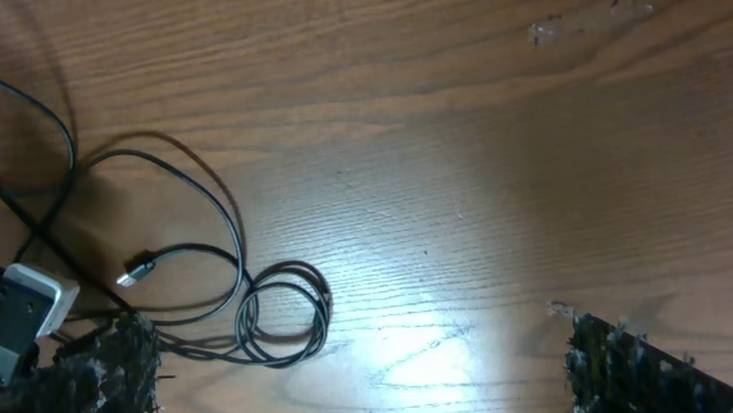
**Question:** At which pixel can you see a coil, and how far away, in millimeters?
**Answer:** (282,316), 372 millimeters

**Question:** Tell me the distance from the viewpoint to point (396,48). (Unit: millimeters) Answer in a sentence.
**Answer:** The camera is 305 millimeters from point (396,48).

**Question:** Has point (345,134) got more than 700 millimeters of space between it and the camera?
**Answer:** No

